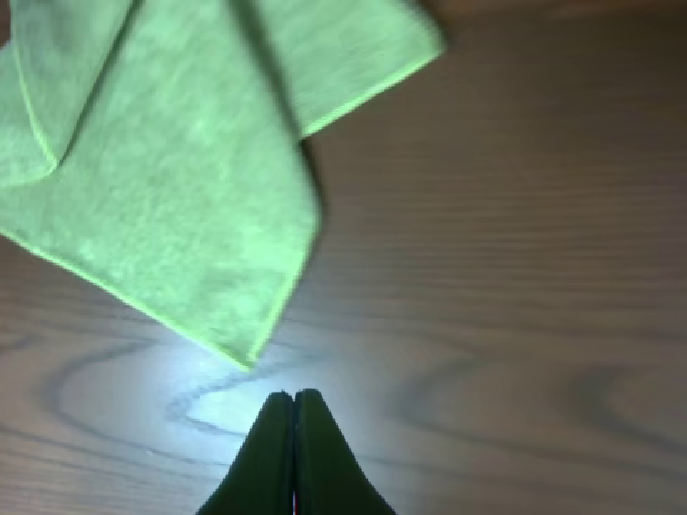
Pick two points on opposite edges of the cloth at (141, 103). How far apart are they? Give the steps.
True size ≈ 20.7 cm
Edges: (11, 26), (318, 209)
Size in the image = √((318 − 11)² + (209 − 26)²) = 357 px
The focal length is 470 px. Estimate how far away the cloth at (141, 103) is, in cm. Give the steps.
Distance = focal length × true size ÷ size in the image = 470 × 20.7 ÷ 357 = 27.3 cm
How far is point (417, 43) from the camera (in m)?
0.240
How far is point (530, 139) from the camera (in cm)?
24.1
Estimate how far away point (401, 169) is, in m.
0.255
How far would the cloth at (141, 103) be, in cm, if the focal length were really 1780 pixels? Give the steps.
Distance = focal length × true size ÷ size in the image = 1780 × 20.7 ÷ 357 = 103.2 cm
